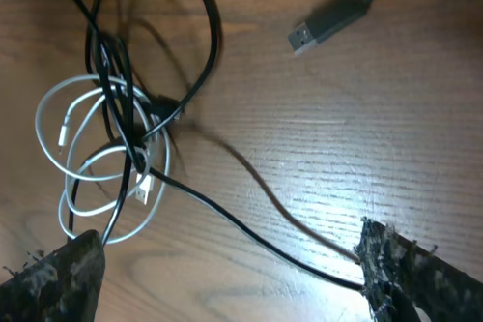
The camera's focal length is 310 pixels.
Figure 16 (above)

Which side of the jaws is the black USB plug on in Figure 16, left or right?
Right
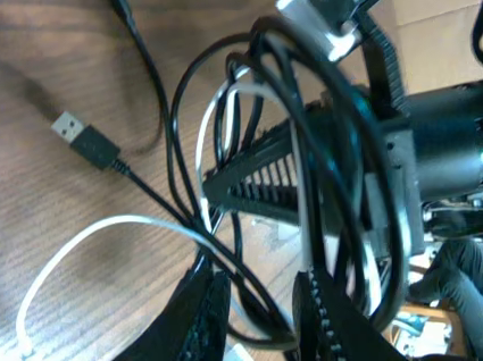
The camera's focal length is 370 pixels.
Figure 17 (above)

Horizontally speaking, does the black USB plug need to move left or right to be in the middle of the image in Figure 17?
Right
